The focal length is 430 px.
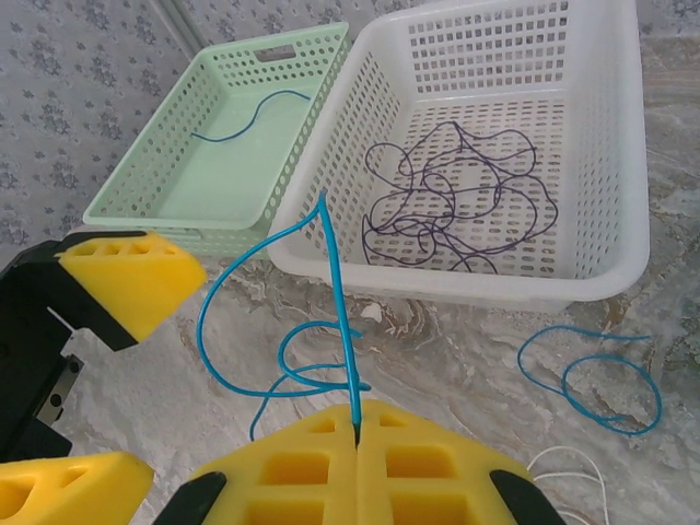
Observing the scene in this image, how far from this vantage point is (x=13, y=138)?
61.9cm

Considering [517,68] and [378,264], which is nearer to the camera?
[378,264]

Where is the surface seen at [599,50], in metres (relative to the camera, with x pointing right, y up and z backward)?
(0.230, 0.197, -0.392)

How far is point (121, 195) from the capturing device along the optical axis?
1.765ft

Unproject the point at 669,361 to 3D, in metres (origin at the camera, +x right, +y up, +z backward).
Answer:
(0.227, -0.070, -0.302)

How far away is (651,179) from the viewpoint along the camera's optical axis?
1.258 ft

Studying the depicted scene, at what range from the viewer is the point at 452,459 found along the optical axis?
0.068 m

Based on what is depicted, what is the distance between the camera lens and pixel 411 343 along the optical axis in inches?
14.66

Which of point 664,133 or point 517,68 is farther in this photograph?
point 517,68

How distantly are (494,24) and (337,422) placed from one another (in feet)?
1.598

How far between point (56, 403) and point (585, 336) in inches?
13.60

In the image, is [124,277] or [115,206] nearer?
[124,277]

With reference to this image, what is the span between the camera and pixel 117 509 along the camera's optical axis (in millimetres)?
115

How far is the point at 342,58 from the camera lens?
536mm

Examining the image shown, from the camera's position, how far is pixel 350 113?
1.444 ft

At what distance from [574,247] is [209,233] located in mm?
342

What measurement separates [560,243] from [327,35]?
16.03 inches
